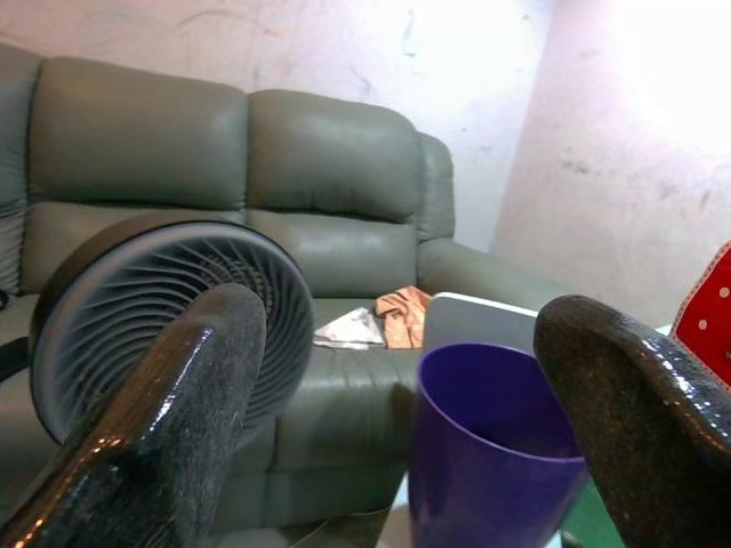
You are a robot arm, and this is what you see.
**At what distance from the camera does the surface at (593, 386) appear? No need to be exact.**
0.08 metres

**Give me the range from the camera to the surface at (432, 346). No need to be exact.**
0.88 metres

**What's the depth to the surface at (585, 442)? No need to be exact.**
0.08 metres

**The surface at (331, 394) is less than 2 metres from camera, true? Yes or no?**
yes

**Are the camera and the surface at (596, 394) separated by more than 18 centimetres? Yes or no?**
no

